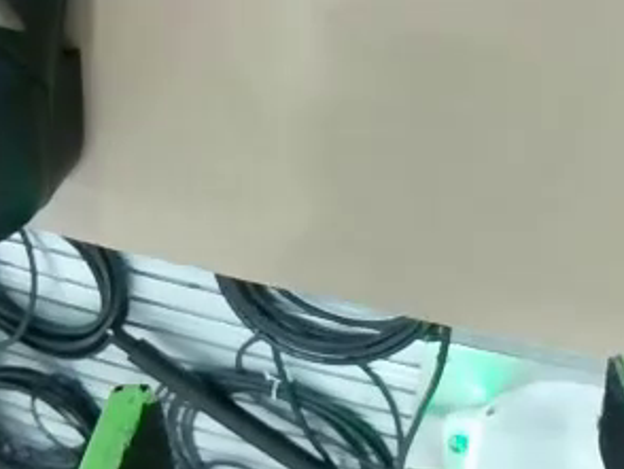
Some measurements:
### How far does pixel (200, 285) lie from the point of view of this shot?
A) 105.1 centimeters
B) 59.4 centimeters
B

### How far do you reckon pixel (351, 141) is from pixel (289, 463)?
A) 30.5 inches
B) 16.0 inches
B

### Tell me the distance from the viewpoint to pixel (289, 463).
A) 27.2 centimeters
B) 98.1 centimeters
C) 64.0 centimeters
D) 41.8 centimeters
C

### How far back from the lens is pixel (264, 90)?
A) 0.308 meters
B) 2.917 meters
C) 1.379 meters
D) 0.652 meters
A

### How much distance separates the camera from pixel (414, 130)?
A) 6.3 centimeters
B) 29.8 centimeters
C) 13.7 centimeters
B

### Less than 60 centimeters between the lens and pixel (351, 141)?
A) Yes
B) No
A

